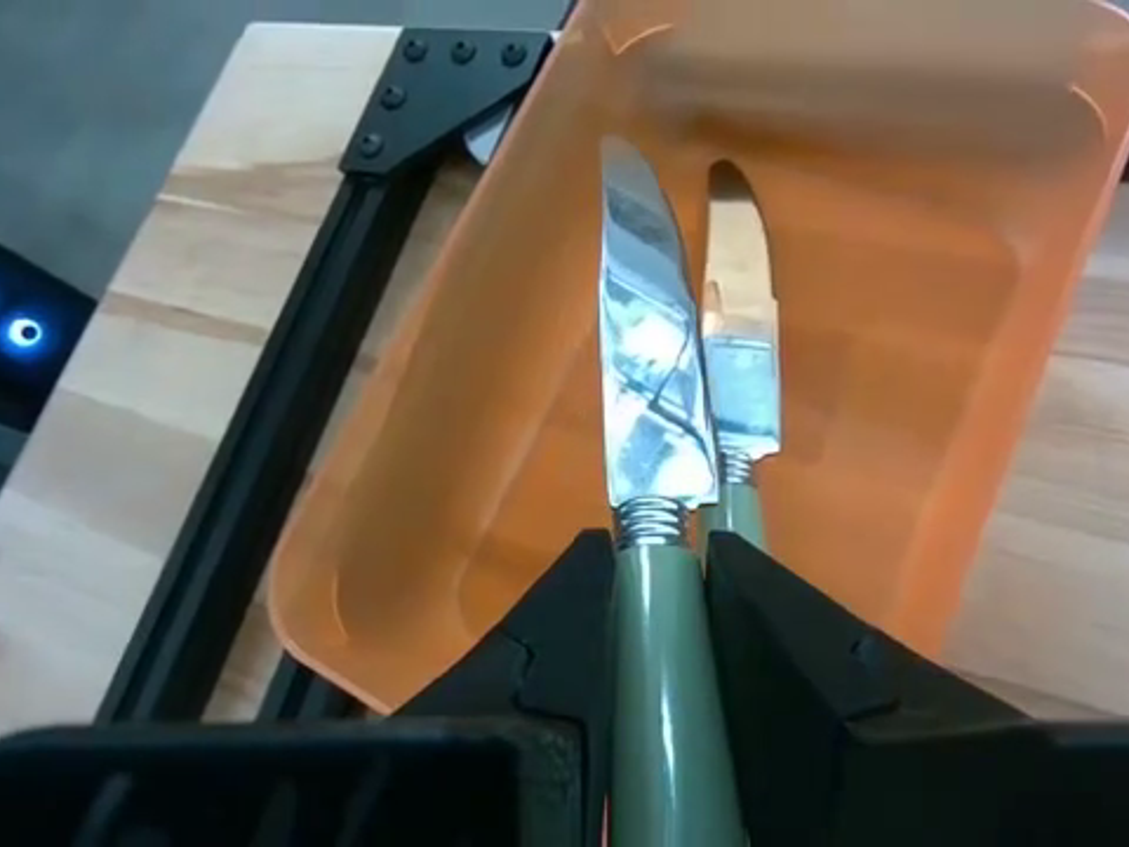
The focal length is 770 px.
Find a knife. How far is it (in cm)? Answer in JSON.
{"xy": [673, 808], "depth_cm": 7.6}
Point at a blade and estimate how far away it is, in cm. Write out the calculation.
Pixel: (659, 431)
Endpoints: (602, 324), (696, 320)
Span in the image = √((696 − 602)² + (324 − 320)²) = 94 px
True span ≈ 1.4 cm
Depth = focal length × true span / span in the image = 770 × 1.4 / 94 = 11.5 cm
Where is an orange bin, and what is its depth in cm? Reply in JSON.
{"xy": [930, 238], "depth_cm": 21.1}
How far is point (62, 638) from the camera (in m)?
0.260
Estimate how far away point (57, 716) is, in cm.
25.0
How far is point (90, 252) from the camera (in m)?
1.633
